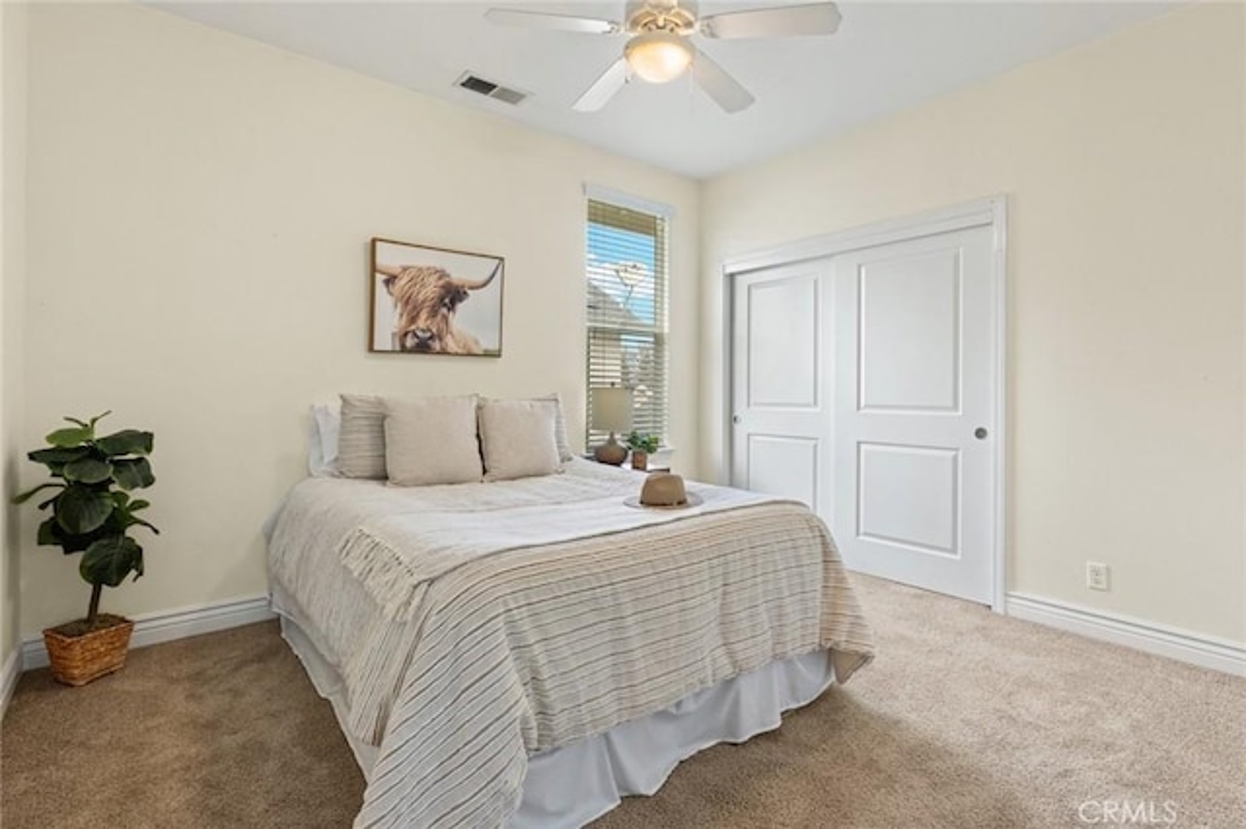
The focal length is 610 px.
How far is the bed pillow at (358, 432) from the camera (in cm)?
283.4
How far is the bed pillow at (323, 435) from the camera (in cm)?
295.9
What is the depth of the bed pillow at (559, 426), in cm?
337.6
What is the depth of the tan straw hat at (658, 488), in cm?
208.9
